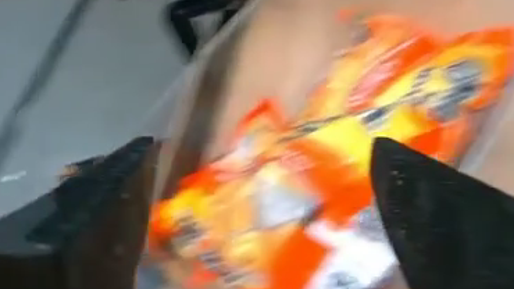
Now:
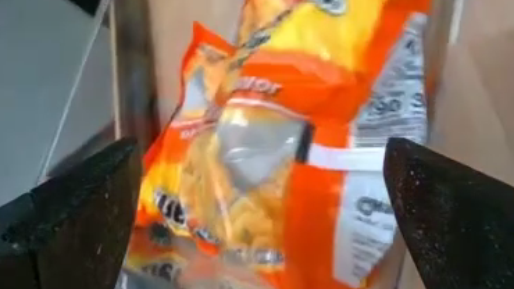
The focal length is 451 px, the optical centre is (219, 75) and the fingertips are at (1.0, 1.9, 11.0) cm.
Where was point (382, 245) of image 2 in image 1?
out of view
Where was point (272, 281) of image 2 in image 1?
out of view
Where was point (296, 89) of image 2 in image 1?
[320, 174]
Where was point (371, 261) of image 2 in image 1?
out of view
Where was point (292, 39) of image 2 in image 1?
[332, 138]
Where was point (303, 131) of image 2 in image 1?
[315, 206]
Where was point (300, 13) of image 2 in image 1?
[346, 122]
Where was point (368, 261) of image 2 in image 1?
out of view
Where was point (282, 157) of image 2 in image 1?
[294, 218]
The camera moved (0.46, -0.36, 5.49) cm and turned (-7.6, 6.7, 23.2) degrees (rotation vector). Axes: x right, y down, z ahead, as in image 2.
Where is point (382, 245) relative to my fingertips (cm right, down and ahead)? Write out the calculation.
Same point in image 1: out of view, so can't triangulate
Estimated depth ≈ 13.0 cm
Right of the camera = (x - centre x) · depth / focal length = (382 - 219) · 13.0 / 451 = 4.7 cm
Down from the camera = (y - centre y) · depth / focal length = (245 - 75) · 13.0 / 451 = 4.9 cm
From the fingertips = (right, down, depth) - fingertips = (4.7, 4.9, 13.0) - (1.0, 1.9, 11.0) = (3.7, 3.0, 2.0) cm
Would the fingertips close on that exact spot? no
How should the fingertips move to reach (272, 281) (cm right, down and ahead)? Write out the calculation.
Same point in image 1: out of view, so can't triangulate
Estimated depth ≈ 12.4 cm
Right of the camera = (x - centre x) · depth / focal length = (272 - 219) · 12.4 / 451 = 1.5 cm
Down from the camera = (y - centre y) · depth / focal length = (281 - 75) · 12.4 / 451 = 5.7 cm
From the fingertips = (right, down, depth) - fingertips = (1.5, 5.7, 12.4) - (1.0, 1.9, 11.0) = (0.5, 3.8, 1.4) cm
Would the fingertips close on that exact spot? no
